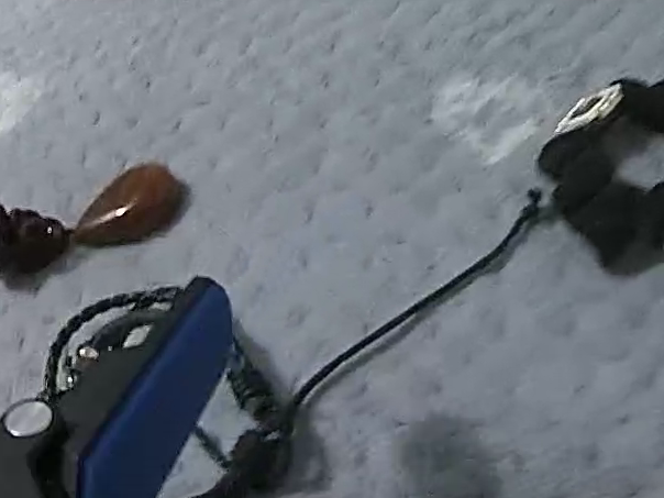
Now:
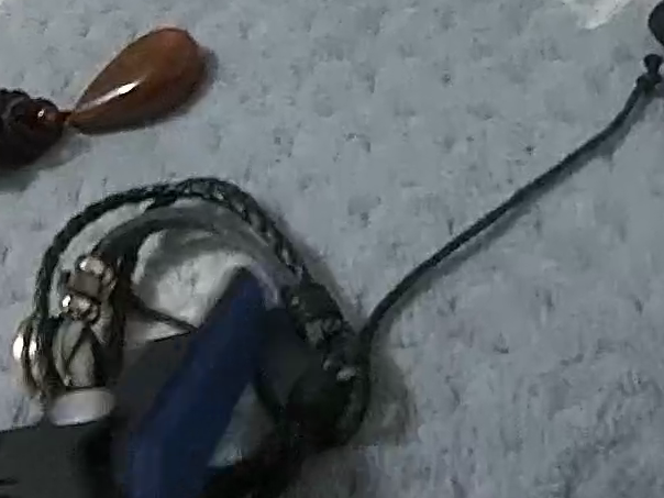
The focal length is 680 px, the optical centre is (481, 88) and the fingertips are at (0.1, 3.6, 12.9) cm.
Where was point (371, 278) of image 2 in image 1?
[302, 368]
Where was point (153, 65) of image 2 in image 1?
[139, 193]
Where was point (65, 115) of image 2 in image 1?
[69, 232]
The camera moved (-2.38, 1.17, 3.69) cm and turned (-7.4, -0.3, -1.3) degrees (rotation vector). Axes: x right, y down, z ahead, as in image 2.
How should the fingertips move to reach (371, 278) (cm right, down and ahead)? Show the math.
Same point in image 1: (302, 368)
Lens distortion: too large to triangulate
Estimated depth ≈ 12.6 cm
Right of the camera ≈ -2.1 cm
Down from the camera ≈ 3.7 cm
From the fingertips = (right, down, depth) - fingertips = (-2.1, 3.7, 12.6) - (0.1, 3.6, 12.9) = (-2.2, 0.1, -0.3) cm
Is that point where the fingertips would close? maybe
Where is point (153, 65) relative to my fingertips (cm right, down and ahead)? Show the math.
Same point in image 1: (139, 193)
Lens distortion: too large to triangulate
Estimated depth ≈ 15.4 cm
Right of the camera ≈ -8.1 cm
Down from the camera ≈ -0.6 cm
From the fingertips = (right, down, depth) - fingertips = (-8.1, -0.6, 15.4) - (0.1, 3.6, 12.9) = (-8.2, -4.2, 2.5) cm
Is that point where the fingertips would close? no
